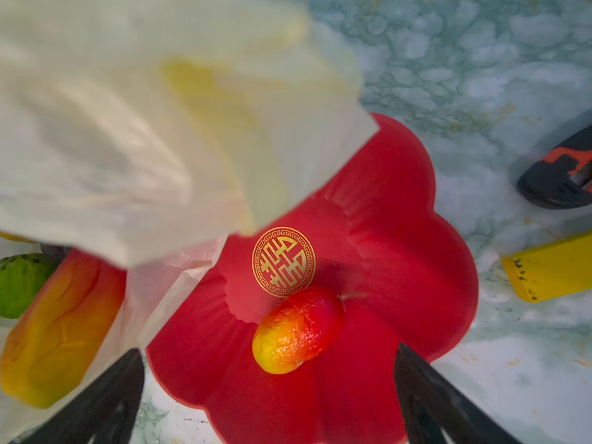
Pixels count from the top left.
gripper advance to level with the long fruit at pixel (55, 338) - 38 mm
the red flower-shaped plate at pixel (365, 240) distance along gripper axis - 119 mm
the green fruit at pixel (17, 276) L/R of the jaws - left
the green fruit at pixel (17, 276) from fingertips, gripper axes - 252 mm to the left, 81 mm down and 146 mm forward
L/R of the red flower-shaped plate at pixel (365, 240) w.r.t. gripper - right
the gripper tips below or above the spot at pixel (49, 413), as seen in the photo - above
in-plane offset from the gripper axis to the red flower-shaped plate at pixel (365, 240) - 84 mm to the right and 26 mm down
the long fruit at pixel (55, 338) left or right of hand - left
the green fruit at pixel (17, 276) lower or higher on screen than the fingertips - higher
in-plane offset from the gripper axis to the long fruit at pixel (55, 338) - 118 mm to the left and 35 mm down
